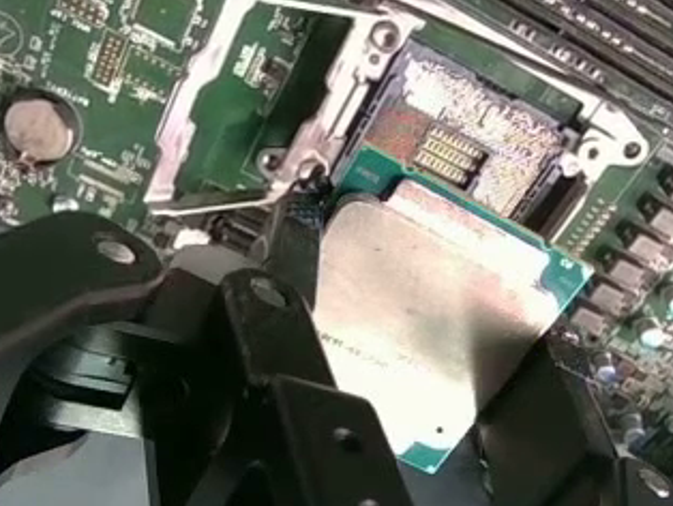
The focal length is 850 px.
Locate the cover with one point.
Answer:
(196, 86)

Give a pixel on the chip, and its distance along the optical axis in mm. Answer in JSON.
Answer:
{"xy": [427, 320], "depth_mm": 149}

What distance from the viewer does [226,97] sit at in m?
0.259

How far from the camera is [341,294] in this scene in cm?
14.7

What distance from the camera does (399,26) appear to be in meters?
0.239

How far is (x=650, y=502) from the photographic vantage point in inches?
4.46

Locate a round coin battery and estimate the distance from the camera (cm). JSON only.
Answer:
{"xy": [37, 123], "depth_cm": 26.0}

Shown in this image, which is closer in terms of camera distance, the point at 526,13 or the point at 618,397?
the point at 526,13

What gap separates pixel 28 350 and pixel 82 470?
141 mm

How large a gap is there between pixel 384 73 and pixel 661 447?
0.586 ft

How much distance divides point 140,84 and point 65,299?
6.87 inches

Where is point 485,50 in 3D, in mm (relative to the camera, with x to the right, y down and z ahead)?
(42, -56, 245)

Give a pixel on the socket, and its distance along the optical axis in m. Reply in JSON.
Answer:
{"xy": [459, 142], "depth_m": 0.258}

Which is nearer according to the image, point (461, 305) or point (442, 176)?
point (461, 305)

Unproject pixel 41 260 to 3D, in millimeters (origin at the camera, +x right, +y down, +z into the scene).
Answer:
(-34, 1, 99)

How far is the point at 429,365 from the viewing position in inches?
5.88

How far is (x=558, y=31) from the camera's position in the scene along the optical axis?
24.1 centimetres

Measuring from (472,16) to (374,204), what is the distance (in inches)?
4.48

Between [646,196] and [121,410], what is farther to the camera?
[646,196]

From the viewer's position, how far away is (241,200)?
258 mm

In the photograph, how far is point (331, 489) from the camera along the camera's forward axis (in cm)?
7.8
